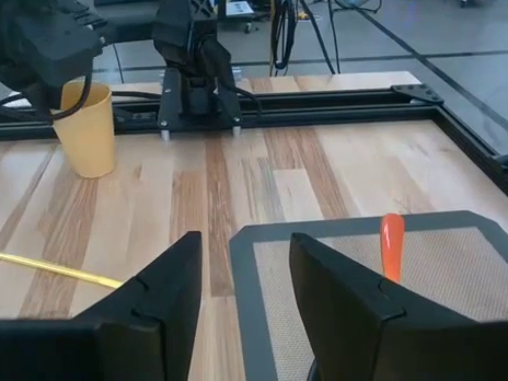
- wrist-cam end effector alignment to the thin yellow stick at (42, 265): Left by 18.5cm, down by 14.7cm
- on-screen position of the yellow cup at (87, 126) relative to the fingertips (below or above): Above
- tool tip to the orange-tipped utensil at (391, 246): 17.1cm
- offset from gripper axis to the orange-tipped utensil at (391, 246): Right by 10.9cm, down by 6.6cm
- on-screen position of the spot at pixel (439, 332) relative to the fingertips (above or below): Below
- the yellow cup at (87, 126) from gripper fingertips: 35.4cm
